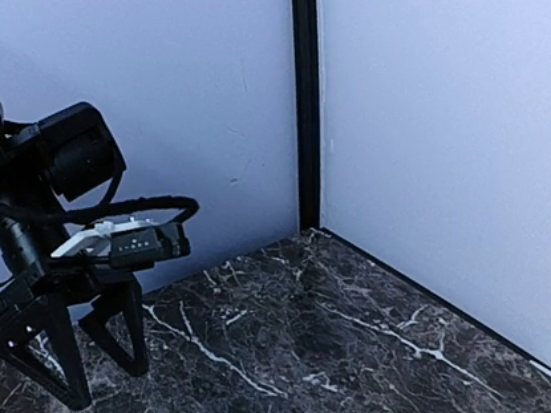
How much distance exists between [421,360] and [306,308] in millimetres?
180

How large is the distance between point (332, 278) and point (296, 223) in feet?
0.67

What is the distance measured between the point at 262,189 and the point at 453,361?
43.8 centimetres

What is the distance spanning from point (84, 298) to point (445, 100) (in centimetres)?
49.4

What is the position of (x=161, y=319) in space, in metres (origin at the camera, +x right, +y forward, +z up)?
(-0.159, 0.608, -0.157)

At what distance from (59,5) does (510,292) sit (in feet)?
2.30

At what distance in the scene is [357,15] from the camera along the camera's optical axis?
645 millimetres

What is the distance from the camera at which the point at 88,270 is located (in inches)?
12.55

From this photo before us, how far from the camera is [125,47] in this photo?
579 millimetres

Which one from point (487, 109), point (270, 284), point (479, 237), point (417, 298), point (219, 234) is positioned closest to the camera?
point (487, 109)

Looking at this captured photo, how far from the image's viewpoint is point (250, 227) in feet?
2.67

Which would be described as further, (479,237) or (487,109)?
(479,237)

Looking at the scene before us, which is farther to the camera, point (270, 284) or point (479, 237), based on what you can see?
point (270, 284)

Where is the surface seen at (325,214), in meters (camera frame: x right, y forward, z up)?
(0.095, 0.854, -0.015)

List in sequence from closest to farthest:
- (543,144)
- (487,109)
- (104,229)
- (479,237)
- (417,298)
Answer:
(104,229) → (543,144) → (487,109) → (479,237) → (417,298)

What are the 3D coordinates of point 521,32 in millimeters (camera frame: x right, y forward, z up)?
(283, 449, 203)

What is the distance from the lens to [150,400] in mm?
475

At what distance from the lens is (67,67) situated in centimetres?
54.1

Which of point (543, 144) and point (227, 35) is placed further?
point (227, 35)

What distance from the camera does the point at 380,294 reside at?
2.134ft

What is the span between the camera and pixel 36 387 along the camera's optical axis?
1.589 ft

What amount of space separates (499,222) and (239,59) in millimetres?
451

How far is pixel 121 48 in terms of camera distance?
22.73 inches
